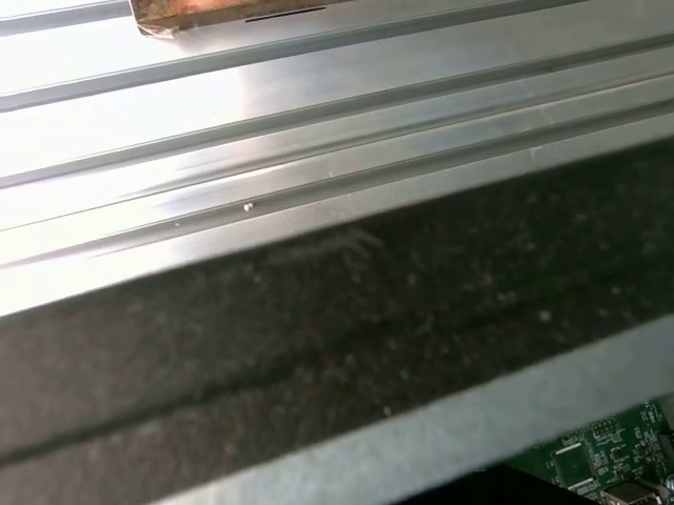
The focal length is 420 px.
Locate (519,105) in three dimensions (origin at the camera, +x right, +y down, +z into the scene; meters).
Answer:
(0.102, -0.085, 0.231)

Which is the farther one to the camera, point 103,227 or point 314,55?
point 314,55

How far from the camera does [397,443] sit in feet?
0.089

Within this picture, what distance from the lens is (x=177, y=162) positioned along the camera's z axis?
205 millimetres

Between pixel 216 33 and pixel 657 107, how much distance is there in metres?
0.253

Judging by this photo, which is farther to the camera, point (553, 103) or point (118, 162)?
point (553, 103)

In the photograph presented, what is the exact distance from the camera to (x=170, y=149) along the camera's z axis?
205 mm

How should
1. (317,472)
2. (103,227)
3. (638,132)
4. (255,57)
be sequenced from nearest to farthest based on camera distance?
(317,472) → (103,227) → (255,57) → (638,132)

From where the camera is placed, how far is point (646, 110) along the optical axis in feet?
0.787

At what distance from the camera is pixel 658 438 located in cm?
18.5

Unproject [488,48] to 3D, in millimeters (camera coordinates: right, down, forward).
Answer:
(85, -118, 234)

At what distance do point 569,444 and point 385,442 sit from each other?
0.638 ft

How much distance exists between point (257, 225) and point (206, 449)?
0.185 meters

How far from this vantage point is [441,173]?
21.9 centimetres

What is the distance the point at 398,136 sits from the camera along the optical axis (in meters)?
0.220

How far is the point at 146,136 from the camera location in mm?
204

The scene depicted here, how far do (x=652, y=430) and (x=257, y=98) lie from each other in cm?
24.5

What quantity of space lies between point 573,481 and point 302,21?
0.257 metres

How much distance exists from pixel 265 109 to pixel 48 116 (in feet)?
0.341

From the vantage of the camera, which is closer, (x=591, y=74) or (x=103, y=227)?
(x=103, y=227)

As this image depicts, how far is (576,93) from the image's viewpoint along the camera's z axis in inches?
9.30

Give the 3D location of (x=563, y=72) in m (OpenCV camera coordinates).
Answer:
(0.131, -0.107, 0.238)

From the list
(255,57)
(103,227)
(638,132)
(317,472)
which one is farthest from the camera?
(638,132)
